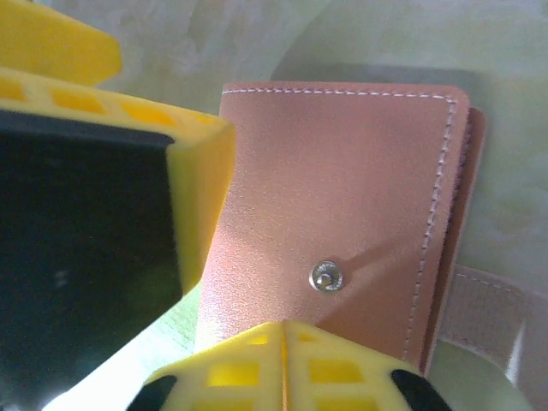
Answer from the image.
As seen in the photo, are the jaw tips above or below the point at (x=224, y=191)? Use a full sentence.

In the photo, the jaw tips are below the point at (x=224, y=191).

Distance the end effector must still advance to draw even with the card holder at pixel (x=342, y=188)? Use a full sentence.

The card holder at pixel (x=342, y=188) lies ahead of the gripper tips, along the gripper axis, by 1.4 centimeters.

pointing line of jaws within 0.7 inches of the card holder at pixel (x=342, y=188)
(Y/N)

N

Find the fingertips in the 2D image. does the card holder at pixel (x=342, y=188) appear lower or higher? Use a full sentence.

The card holder at pixel (x=342, y=188) is higher in the 2D image.

